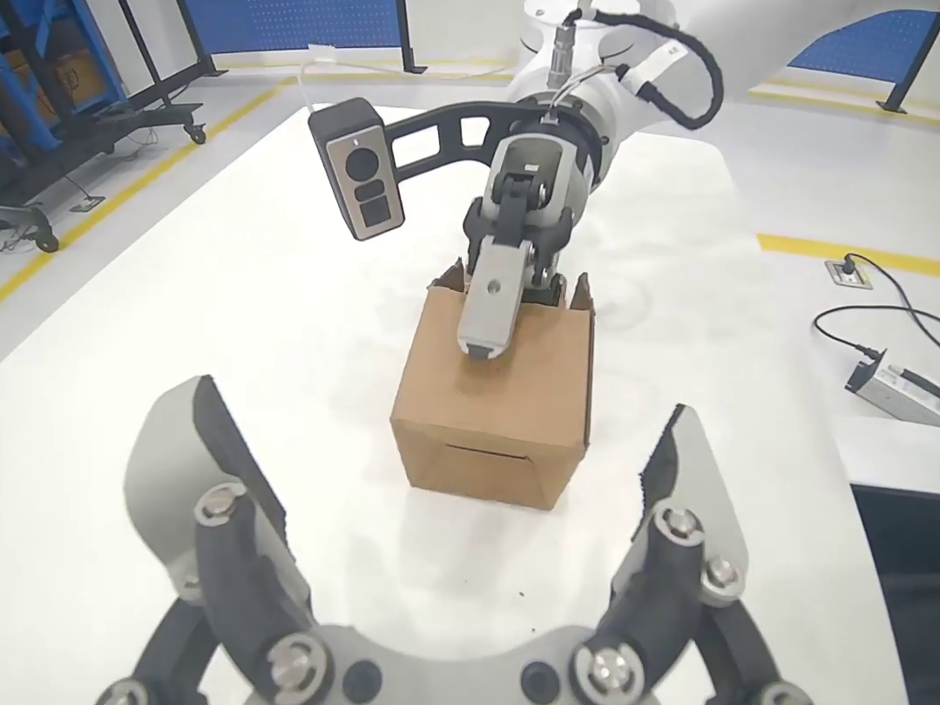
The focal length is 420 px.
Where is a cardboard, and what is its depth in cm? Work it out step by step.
Pixel: (500, 428)
Endpoints: (402, 376), (590, 394)
Span in the image = sqrt((590 - 402)^2 + (394 - 376)^2) = 189 px
Real span ≈ 8.3 cm
Depth = focal length * real span / span in the image = 420 * 8.3 / 189 = 18.4 cm
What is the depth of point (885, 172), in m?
1.721
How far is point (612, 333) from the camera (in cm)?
31.8
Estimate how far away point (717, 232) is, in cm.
40.8
